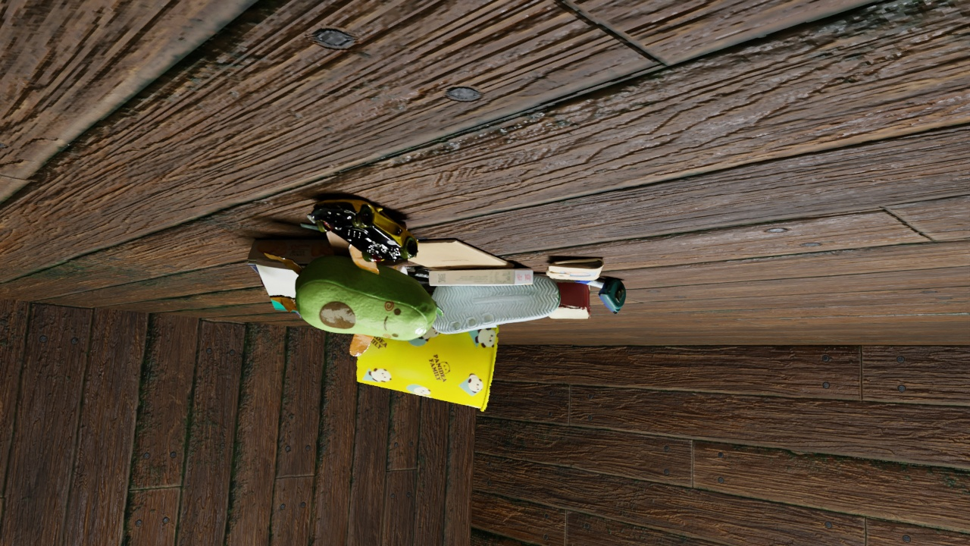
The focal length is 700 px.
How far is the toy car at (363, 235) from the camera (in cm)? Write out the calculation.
Endpoints: (319, 200), (409, 258)
Actual size ≈ 12.4 cm
Size in the image = sqrt((409 - 319)^2 + (258 - 200)^2) = 107 px
Distance = focal length * actual size / size in the image = 700 * 12.4 / 107 = 81.1 cm
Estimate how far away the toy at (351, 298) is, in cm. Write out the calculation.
Endpoints: (262, 253), (431, 295)
Actual size ≈ 23.5 cm
Size in the image = sqrt((431 - 262)^2 + (295 - 253)^2) = 174 px
Distance = focal length * actual size / size in the image = 700 * 23.5 / 174 = 94.5 cm
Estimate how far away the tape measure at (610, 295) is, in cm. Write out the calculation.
Endpoints: (613, 277), (613, 313)
Actual size ≈ 6.4 cm
Size in the image = 313 - 277 = 36 px
Distance = focal length * actual size / size in the image = 700 * 6.4 / 36 = 124.4 cm
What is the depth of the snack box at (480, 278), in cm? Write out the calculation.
Endpoints: (428, 278), (533, 276)
Actual size ≈ 17.7 cm
Size in the image = sqrt((533 - 428)^2 + (278 - 276)^2) = 105 px
Distance = focal length * actual size / size in the image = 700 * 17.7 / 105 = 118.0 cm
